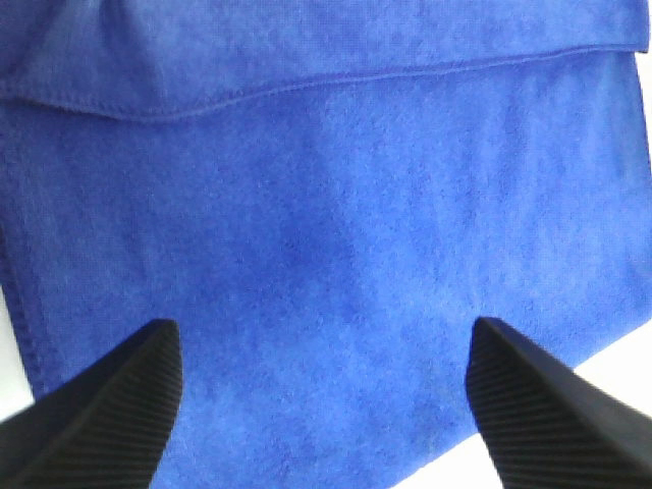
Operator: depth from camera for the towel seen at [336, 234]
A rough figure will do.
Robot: The towel seen at [336, 234] sits 0.19 m from the camera.
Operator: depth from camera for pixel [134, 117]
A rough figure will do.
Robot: Pixel [134, 117] sits 0.16 m from the camera.
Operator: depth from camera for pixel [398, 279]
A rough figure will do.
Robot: Pixel [398, 279] sits 0.21 m from the camera.
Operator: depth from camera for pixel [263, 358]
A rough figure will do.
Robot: Pixel [263, 358] sits 0.18 m from the camera.
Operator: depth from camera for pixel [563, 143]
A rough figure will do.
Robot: Pixel [563, 143] sits 0.27 m from the camera.
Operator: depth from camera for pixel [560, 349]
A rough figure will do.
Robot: Pixel [560, 349] sits 0.27 m from the camera.
